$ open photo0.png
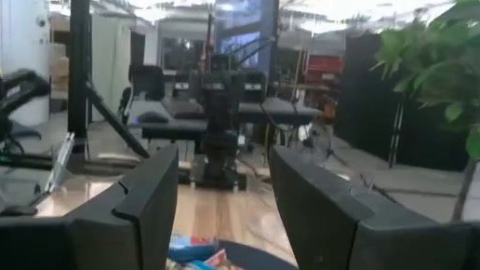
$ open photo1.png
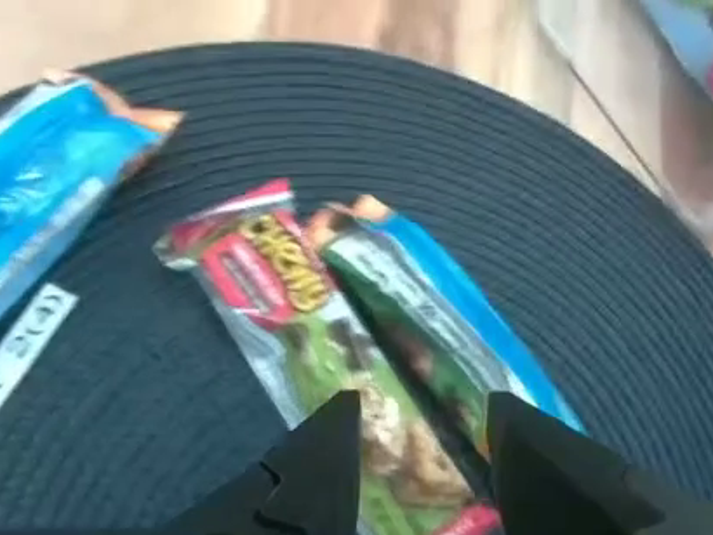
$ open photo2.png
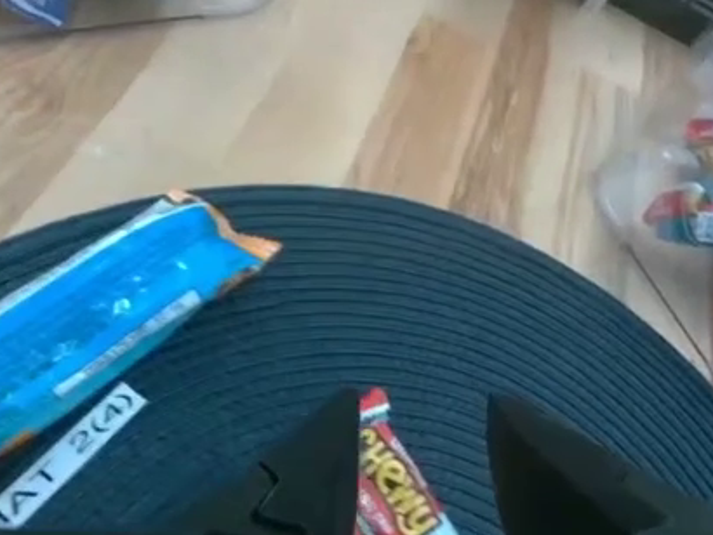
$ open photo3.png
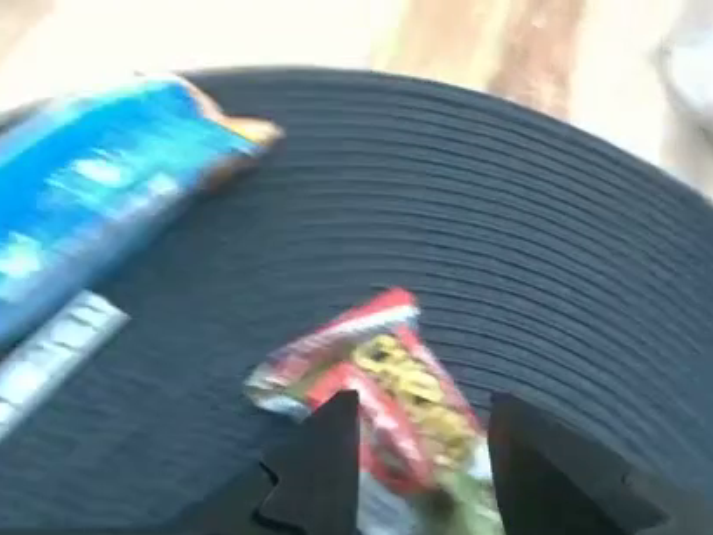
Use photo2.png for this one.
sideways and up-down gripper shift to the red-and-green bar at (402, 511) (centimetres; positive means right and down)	[-0.2, 4.9]
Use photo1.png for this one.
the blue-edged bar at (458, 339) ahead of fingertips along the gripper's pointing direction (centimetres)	6.3
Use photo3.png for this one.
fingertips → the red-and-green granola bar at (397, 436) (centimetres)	1.4
